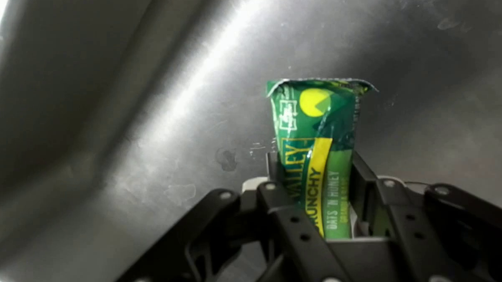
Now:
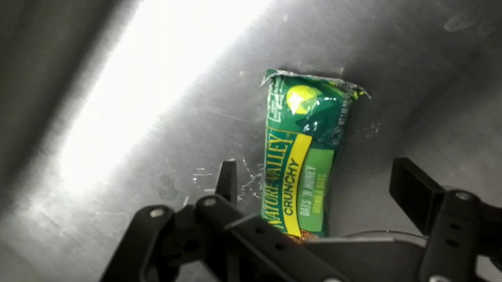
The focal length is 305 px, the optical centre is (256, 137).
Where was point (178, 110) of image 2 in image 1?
[238, 99]
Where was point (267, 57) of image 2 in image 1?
[308, 55]
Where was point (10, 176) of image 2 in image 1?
[101, 160]
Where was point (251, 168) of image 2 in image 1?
hidden
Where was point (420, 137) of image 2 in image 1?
[424, 107]
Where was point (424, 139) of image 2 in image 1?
[427, 108]
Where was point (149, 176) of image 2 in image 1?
[213, 152]
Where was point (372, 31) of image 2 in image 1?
[386, 32]
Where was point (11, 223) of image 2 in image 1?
[103, 197]
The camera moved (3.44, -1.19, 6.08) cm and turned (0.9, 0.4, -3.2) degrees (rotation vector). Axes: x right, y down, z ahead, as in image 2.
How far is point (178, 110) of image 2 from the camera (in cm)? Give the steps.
Same point in image 1: (238, 99)
Lens distortion: small
With the camera's turn undone = (238, 99) rotated by (-0.9, -0.4, 3.2) degrees = (238, 103)
Disparity in x = 238 - 178 = 60 px
Pixels from centre = 238 - 256 = -18 px
Depth = (focal length * move right - pixels from centre * move ahead) / disparity = (305 * 3.44 - (-18) * 6.08) / 60 = (1049.2 - (-109.44)) / 60 = 1158.64 / 60 = 19.3 cm
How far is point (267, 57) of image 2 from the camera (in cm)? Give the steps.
Same point in image 1: (308, 55)
Lens distortion: small
With the camera's turn undone = (308, 55) rotated by (-0.9, -0.4, 3.2) degrees = (310, 63)
Disparity in x = 310 - 267 = 43 px
Pixels from centre = 310 - 256 = 54 px
Depth = (focal length * move right - pixels from centre * move ahead) / disparity = (305 * 3.44 - 54 * 6.08) / 43 = (1049.2 - 328.32) / 43 = 720.88 / 43 = 16.8 cm
